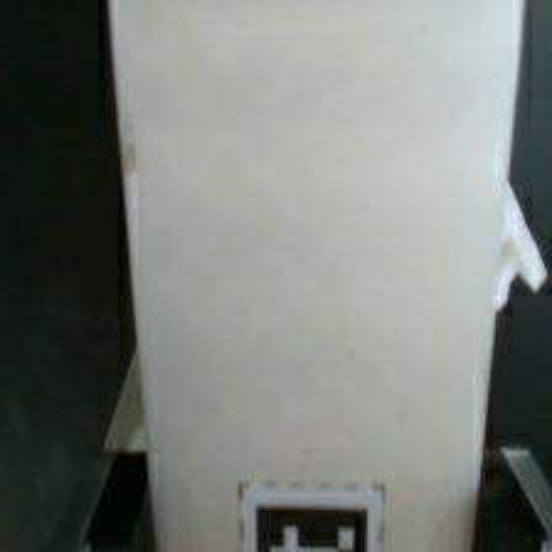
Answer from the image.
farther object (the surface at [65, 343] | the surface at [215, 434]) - The surface at [65, 343]
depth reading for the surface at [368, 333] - 6.7 centimetres
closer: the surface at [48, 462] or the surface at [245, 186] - The surface at [245, 186]
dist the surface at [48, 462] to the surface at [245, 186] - 25.5 centimetres
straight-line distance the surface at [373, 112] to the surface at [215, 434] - 4.2 centimetres
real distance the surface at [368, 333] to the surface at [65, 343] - 23.1 centimetres
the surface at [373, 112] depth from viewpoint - 6.1 centimetres
